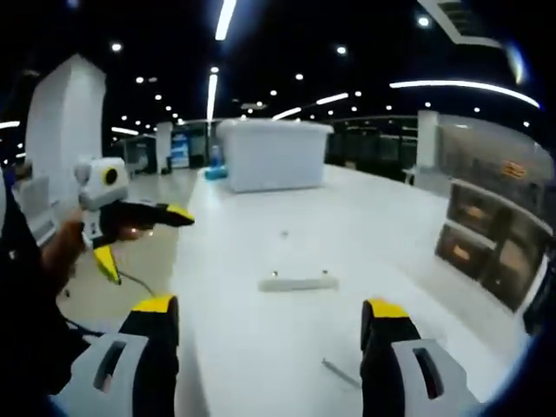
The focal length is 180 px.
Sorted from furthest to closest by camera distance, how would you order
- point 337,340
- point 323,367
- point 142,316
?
point 337,340 → point 323,367 → point 142,316

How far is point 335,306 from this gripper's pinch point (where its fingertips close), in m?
0.09

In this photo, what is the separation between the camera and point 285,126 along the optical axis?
21.52 inches

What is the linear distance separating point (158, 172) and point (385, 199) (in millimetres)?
6777

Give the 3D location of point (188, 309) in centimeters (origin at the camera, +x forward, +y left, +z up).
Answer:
(16.7, 9.4, -10.3)

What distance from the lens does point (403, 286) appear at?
7.40 inches

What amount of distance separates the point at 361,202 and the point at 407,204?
20.5cm

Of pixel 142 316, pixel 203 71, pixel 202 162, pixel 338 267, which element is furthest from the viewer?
pixel 202 162

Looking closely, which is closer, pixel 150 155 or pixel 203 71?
pixel 203 71

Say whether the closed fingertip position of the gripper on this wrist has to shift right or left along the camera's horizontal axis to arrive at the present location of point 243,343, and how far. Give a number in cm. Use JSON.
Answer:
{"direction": "left", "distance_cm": 3.8}

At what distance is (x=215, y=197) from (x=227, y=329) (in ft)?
1.61

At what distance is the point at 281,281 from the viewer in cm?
21.5

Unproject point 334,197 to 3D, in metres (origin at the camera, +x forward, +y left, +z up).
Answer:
(0.585, -0.203, 0.059)

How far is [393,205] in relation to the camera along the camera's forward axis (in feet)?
1.72

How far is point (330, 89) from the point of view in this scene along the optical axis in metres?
3.83

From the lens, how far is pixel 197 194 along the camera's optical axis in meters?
0.63

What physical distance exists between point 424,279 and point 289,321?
20.8cm

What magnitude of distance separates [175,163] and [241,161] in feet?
20.62

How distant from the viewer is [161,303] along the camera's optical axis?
85 mm

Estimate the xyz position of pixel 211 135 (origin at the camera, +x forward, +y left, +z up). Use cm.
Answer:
(577.0, 217.7, 282.4)

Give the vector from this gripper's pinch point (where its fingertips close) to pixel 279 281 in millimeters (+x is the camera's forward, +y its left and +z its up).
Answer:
(86, 4, -26)

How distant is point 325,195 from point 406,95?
4982 mm

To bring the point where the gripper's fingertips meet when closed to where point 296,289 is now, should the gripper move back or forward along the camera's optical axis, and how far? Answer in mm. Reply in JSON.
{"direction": "forward", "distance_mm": 77}

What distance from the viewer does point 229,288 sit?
205mm

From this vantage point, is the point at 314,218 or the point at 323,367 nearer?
the point at 323,367

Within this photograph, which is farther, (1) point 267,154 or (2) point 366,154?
(2) point 366,154

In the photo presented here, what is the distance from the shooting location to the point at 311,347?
13.1 centimetres
